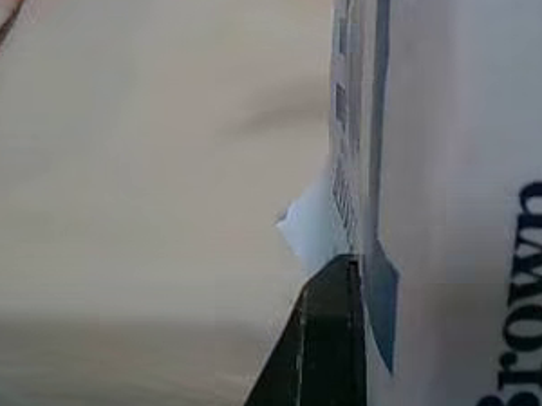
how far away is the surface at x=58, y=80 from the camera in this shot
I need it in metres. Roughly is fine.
0.39 m.
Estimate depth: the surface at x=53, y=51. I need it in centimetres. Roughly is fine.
40 cm.
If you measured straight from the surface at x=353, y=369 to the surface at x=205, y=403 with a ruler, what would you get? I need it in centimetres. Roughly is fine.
23 cm.
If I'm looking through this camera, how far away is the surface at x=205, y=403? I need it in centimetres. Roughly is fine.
29 cm.
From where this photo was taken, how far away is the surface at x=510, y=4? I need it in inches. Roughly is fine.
2 in.
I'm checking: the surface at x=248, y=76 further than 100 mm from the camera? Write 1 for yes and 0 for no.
1
